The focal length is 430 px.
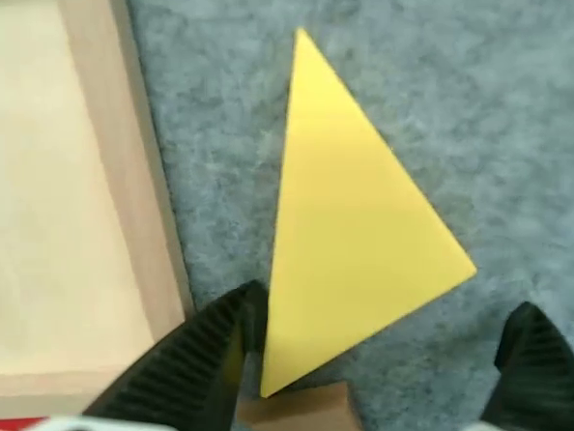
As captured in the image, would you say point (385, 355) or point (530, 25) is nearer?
point (530, 25)

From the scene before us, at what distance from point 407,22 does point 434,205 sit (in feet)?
0.137

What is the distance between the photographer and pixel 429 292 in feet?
0.346

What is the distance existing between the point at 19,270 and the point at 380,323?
0.304 ft

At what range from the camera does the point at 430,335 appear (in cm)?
12.2

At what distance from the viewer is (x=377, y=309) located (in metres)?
0.108

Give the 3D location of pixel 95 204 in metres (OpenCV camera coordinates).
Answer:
(-0.045, -0.003, 0.104)

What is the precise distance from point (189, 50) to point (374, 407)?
0.373 feet

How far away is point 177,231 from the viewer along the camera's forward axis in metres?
0.109

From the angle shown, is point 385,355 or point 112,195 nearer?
point 112,195

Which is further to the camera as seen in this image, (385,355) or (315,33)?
(385,355)

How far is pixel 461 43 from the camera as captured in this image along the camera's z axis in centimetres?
8.9

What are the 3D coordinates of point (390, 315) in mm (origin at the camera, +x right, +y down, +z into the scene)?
(26, 25, 108)

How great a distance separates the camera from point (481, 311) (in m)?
0.119

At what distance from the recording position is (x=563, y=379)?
0.277 feet

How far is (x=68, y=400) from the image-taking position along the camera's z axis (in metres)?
0.124

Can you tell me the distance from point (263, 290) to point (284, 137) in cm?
4.1

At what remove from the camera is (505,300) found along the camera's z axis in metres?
0.117

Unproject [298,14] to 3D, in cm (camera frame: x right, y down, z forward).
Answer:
(0.2, -4.1, 8.8)

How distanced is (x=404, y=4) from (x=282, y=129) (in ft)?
0.115

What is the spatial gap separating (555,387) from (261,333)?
0.065 m
